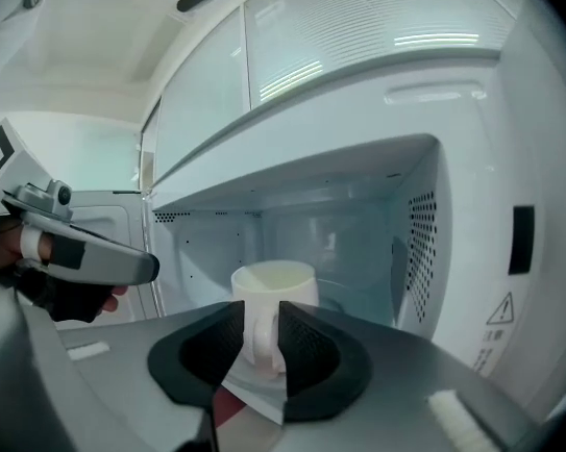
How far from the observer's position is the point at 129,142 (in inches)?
62.14

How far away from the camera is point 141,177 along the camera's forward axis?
5.903ft

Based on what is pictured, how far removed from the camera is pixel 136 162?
67.23 inches

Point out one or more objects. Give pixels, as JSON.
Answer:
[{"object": "white cup", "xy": [274, 282]}, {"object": "open white microwave", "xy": [418, 244]}]

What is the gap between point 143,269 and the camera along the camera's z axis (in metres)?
0.08
